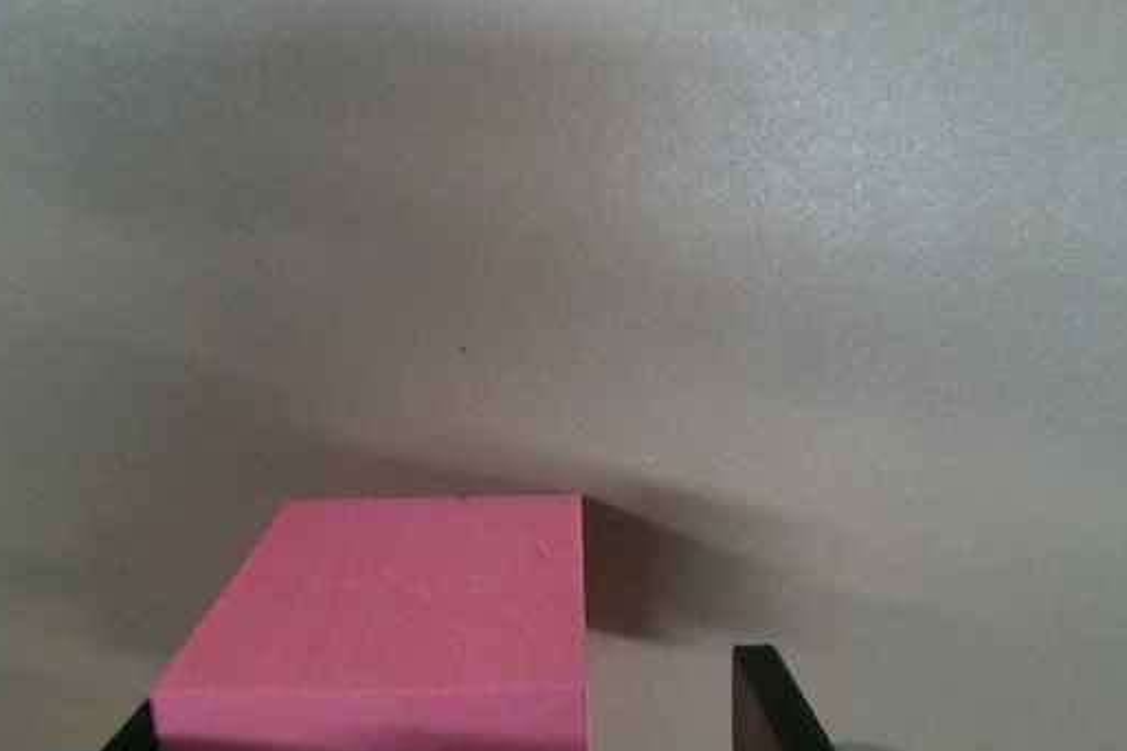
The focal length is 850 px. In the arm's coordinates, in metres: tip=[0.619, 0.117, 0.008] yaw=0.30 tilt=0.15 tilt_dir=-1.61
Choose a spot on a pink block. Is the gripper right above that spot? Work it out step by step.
Pink block: pixel (372, 703)
Going straight down, the gripper lands at: (485, 659)
Offset right in the picture ~ -0.009 m
Offset up in the picture ~ 0.025 m (measured in the arm's xy plane; from this camera angle, the point appears below the landing spot)
Picture right, in the arm's axes = (cos(yaw), sin(yaw)) = (cos(0.30), sin(0.30)) = (0.955, 0.296)
Picture up, in the arm's axes = (-sin(yaw), cos(yaw)) = (-0.296, 0.955)
Move = offset right * picture right + offset up * picture up = -0.009 * (0.955, 0.296) + 0.025 * (-0.296, 0.955) = (-0.016, 0.021) m
Goal = tip + move = (0.619, 0.117) + (-0.016, 0.021) = (0.603, 0.138) m
Length of the move = sqrt((-0.016)**2 + 0.021**2) = 0.026 m
Lined up (within 0.02 m)? 0.026 >= 0.02, so no
